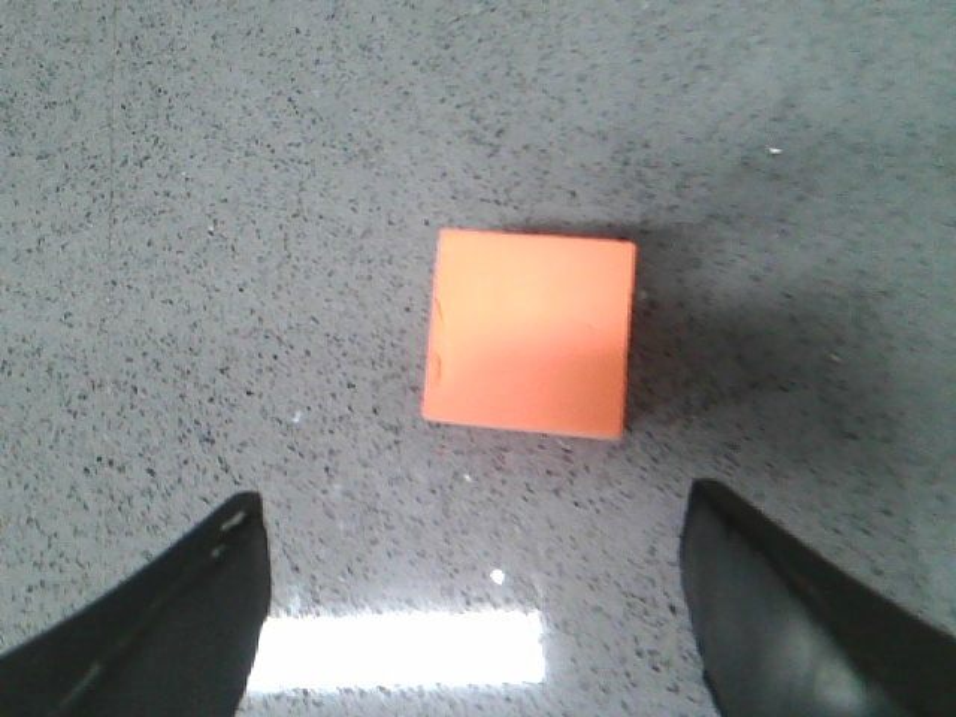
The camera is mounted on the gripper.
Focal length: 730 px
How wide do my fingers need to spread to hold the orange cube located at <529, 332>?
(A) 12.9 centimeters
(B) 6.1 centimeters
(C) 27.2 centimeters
B
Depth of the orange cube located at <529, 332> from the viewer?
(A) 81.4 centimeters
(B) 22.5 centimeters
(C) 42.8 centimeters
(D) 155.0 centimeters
B
